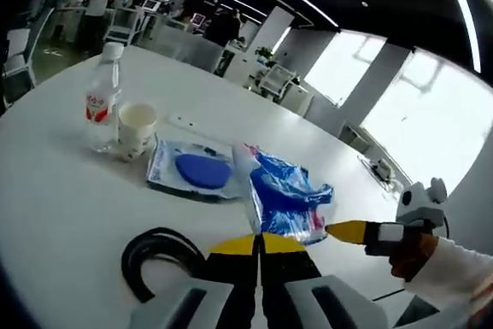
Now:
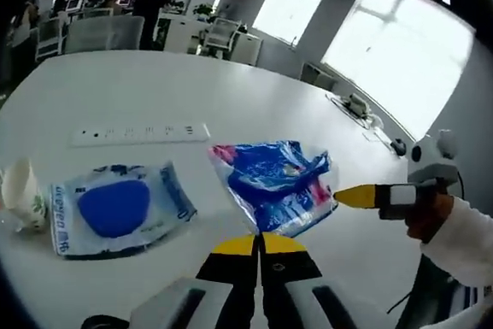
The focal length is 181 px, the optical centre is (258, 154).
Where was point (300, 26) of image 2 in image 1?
[347, 89]
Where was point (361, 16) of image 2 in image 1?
[402, 85]
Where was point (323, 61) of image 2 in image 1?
[362, 125]
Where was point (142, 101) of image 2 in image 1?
[223, 116]
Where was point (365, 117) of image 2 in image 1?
[388, 181]
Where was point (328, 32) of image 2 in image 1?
[371, 97]
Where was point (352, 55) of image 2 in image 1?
[388, 123]
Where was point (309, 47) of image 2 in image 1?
[352, 110]
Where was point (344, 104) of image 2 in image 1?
[372, 167]
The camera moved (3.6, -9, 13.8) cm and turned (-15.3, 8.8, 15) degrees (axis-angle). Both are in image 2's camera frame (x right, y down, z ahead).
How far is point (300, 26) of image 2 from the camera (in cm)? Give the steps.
In image 1: (347, 89)
Lens distortion: too large to triangulate
Depth by eye: about 251.6 cm
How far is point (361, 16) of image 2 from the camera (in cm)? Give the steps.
In image 1: (402, 85)
Lens distortion: too large to triangulate
Depth by eye: about 164.6 cm
